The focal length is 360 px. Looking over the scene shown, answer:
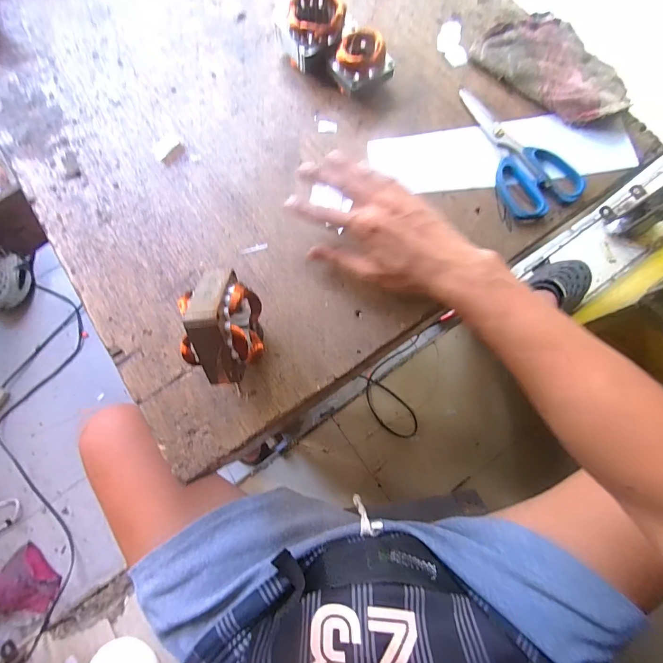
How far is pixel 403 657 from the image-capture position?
0.312 meters

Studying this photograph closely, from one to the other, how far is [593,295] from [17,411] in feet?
5.130

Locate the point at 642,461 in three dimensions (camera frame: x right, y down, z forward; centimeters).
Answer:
(20.6, 8.6, 24.7)

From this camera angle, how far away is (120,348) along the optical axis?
0.356 metres

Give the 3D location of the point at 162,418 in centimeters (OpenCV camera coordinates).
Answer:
(-16.1, 8.3, 33.9)

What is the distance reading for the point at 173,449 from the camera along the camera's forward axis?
33.5cm

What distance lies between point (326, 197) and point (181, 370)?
0.778ft

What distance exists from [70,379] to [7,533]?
415 millimetres

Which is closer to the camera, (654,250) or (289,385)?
(289,385)

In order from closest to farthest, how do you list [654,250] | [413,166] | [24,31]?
[413,166], [24,31], [654,250]

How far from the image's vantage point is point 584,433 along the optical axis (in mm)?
274

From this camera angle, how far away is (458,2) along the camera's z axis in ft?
1.527

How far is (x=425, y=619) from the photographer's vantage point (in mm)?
340

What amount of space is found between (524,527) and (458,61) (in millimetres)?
572

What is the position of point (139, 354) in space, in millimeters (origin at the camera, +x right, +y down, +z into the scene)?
(-194, 22, 354)

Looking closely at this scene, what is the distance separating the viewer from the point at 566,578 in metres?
0.401

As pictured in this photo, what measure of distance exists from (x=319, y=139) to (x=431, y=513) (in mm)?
551

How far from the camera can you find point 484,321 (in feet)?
0.971

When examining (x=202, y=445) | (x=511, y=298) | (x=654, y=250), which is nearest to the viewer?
(x=511, y=298)

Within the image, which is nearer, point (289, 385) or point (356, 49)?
point (289, 385)

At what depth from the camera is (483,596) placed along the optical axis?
15.85 inches

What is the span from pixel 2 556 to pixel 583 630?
1.261m

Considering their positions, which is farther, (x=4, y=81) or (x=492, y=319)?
(x=4, y=81)
